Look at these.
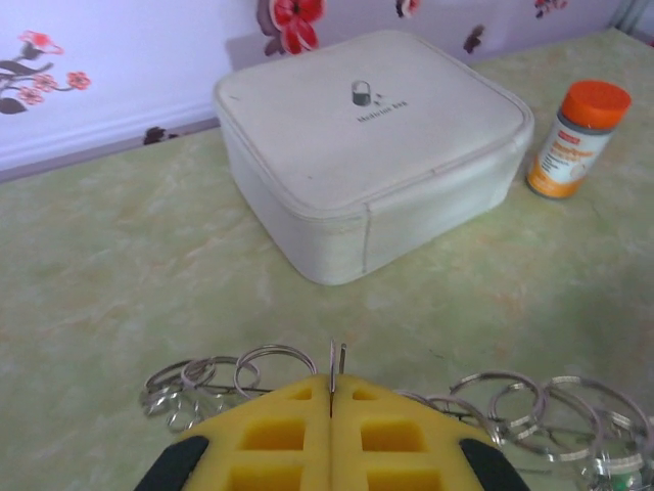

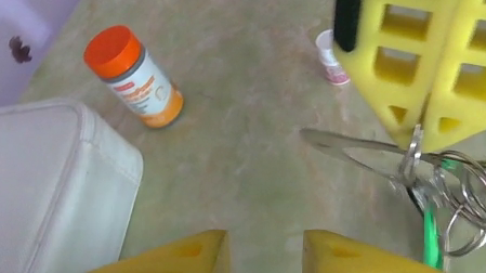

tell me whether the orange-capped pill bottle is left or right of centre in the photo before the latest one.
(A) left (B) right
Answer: (B)
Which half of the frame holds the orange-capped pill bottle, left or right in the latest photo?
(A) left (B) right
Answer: (A)
